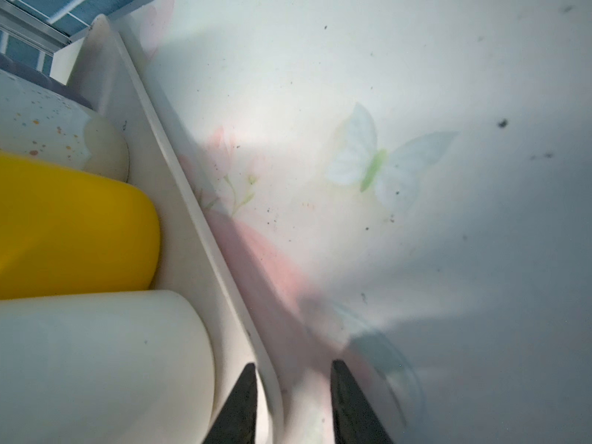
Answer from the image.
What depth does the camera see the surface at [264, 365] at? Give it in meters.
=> That's 0.107 m.
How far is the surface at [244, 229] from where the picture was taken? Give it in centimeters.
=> 13.2 cm, roughly.
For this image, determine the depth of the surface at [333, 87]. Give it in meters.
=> Close to 0.117 m.
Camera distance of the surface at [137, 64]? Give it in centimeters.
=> The surface at [137, 64] sits about 22.9 cm away.
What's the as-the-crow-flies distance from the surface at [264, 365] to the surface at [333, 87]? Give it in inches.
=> Looks like 4.7 in.
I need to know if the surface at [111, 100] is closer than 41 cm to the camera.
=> yes
